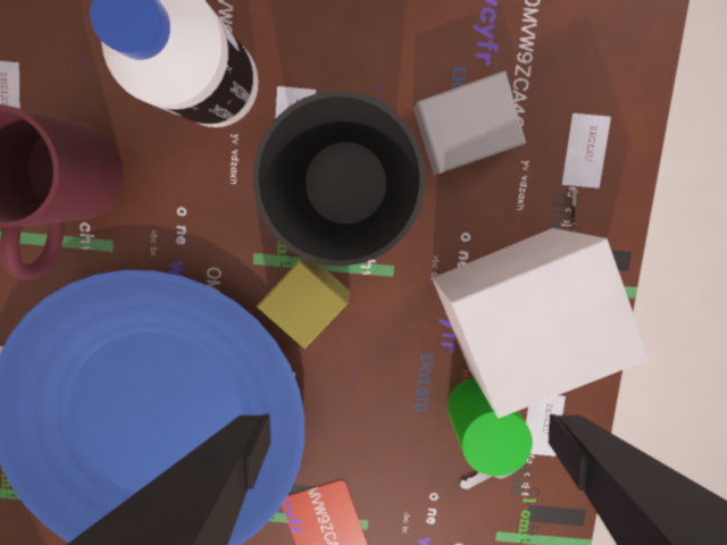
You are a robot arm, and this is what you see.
Estimate the camera's range to pixel (452,109).
A. 320.2cm B. 148.8cm C. 32.1cm D. 69.1cm

C

Estimate how far from the lens the box @ (541,318) is.
A. 28.7cm B. 14.9cm

A

I'm wondering how far the block @ (469,123) is from the cup @ (339,178).
A. 17.4cm B. 9.5cm

B

camera to the cube @ (304,301) distance pls
A. 51.5cm B. 32.8cm

B

Depth ordering question: the cylinder @ (487,432) in front of the bottle @ (177,58) relative to the camera?
A. No B. Yes

A

How far is the cup @ (339,178) from where the picture was taken?
A. 51.5cm B. 35.3cm

B

Estimate the distance between the camera and the block @ (469,123).
A. 97.5cm B. 32.2cm C. 56.1cm

B

